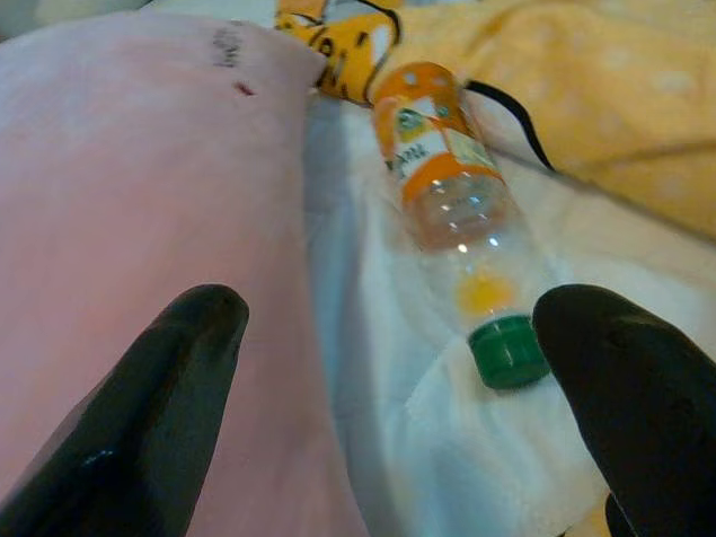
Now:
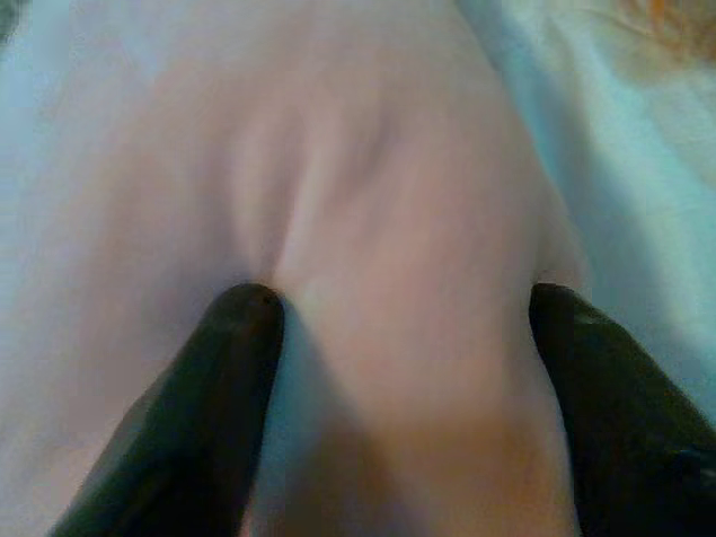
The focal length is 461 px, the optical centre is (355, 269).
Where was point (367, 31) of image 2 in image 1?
[226, 183]
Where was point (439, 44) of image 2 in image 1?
[270, 199]
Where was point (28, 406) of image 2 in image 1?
out of view
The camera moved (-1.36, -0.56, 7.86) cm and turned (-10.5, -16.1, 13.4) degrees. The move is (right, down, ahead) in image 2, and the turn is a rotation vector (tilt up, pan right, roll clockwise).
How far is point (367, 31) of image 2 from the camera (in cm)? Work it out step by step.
Match in image 1: (226, 183)
Lens distortion: small
With the camera's turn undone = (226, 183) rotated by (10.5, 16.1, -13.4) degrees = (329, 116)
Shift in y = 116 - 31 = 85 px
Pixels from centre = 116 - 269 = -153 px
Depth = (focal length * move down - pixels from centre * move ahead) / shift = (461 * (-0.56) - (-153) * 7.86) / 85 = (-258.16 - (-1202.58)) / 85 = 944.42 / 85 = 11.1 cm
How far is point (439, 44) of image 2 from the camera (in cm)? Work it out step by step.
Match in image 1: (270, 199)
Lens distortion: small
With the camera's turn undone = (270, 199) rotated by (10.5, 16.1, -13.4) degrees = (375, 119)
Shift in y = 119 - 44 = 75 px
Pixels from centre = 119 - 269 = -150 px
Depth = (focal length * move down - pixels from centre * move ahead) / shift = (461 * (-0.56) - (-150) * 7.86) / 75 = (-258.16 - (-1179)) / 75 = 920.84 / 75 = 12.3 cm
